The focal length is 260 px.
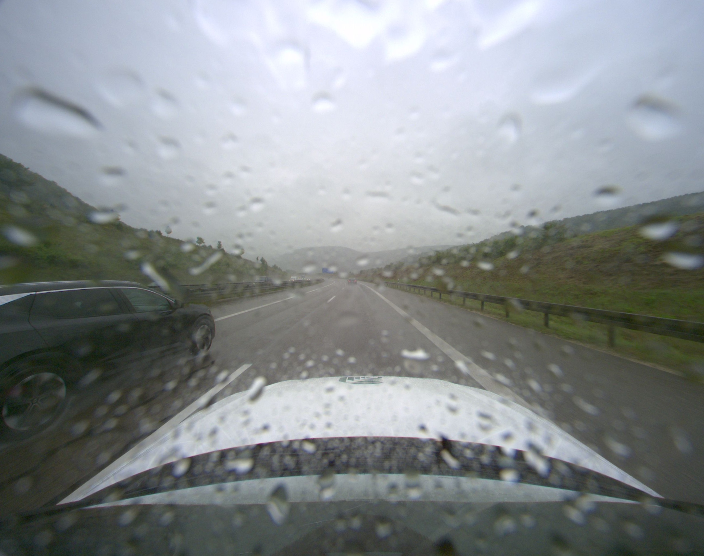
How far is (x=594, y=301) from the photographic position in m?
10.1

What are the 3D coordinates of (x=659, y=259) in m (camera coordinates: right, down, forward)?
(11.72, -0.63, 10.21)

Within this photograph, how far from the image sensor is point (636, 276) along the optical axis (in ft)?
33.3

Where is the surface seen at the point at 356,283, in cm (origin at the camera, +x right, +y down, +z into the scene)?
(-3, 129, 4969)

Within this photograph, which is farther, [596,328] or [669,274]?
[669,274]

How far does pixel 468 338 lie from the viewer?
6.35 m

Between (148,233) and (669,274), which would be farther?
(148,233)

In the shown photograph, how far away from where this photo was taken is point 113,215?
66299 mm

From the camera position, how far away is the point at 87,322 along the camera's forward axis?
3.14m

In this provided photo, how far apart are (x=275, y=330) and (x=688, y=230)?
16625 mm

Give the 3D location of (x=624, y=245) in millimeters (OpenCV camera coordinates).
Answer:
(12742, -1433, 12525)

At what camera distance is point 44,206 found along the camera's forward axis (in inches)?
1826

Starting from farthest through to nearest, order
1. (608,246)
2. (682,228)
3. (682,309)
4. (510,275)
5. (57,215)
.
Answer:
1. (57,215)
2. (510,275)
3. (608,246)
4. (682,228)
5. (682,309)

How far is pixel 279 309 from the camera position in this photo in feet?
43.2

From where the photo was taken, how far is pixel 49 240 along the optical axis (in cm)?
3430

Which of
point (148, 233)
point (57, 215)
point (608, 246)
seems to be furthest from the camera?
point (148, 233)

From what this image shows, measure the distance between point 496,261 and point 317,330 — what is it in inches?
852

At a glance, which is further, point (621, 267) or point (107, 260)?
point (107, 260)

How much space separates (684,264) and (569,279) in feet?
12.8

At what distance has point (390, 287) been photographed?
39.4 metres

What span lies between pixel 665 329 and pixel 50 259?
4916 centimetres

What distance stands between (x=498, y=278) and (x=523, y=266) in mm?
1802

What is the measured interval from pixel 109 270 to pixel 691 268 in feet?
180
